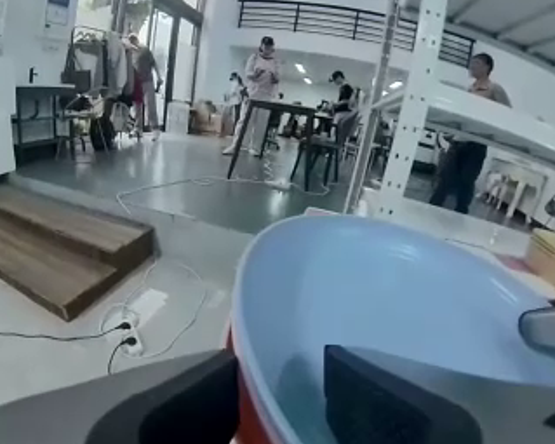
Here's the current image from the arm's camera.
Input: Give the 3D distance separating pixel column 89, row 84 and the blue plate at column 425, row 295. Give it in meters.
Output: Roughly 3.8 metres.
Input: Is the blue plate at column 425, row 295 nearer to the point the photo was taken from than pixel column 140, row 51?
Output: Yes.
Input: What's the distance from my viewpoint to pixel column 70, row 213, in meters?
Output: Roughly 1.4 metres.
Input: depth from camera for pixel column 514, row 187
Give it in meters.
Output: Roughly 3.1 metres.
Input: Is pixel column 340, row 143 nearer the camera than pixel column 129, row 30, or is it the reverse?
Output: Pixel column 340, row 143.
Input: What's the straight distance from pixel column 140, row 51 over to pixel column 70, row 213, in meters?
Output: Roughly 3.3 metres.
